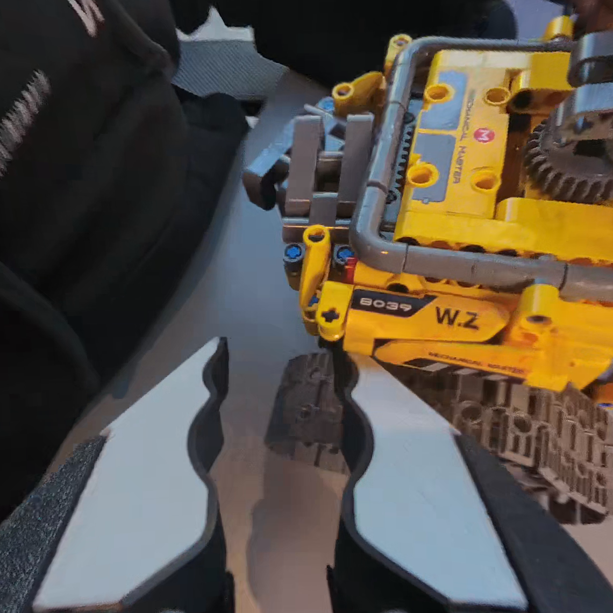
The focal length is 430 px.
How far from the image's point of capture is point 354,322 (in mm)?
109

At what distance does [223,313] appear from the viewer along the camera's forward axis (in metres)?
0.242

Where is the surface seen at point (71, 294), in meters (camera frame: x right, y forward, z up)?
(-0.107, 0.196, 0.004)

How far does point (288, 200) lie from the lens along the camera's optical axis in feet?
0.426

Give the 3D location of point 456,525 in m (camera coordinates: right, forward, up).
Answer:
(0.025, 0.069, -0.037)

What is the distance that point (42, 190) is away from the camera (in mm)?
187

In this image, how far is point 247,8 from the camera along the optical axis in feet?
1.153

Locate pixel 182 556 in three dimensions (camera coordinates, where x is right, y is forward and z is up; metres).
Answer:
(-0.020, 0.061, -0.039)

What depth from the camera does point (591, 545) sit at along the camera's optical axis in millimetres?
171

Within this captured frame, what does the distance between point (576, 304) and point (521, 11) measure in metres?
0.363

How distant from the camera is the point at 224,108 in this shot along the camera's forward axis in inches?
12.12

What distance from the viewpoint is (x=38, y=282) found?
0.606ft

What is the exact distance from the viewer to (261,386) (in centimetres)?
21.7
